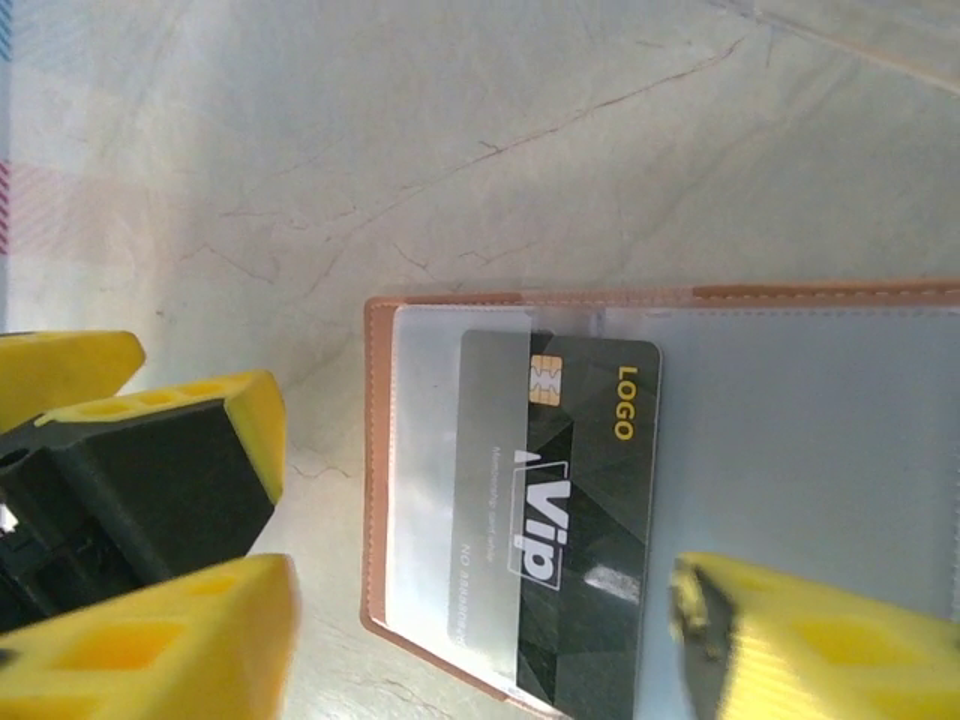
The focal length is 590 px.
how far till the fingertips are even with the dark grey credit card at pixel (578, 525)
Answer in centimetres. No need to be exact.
4 cm
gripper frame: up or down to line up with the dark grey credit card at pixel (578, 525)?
down
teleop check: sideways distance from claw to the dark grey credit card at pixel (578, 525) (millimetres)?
24 mm right
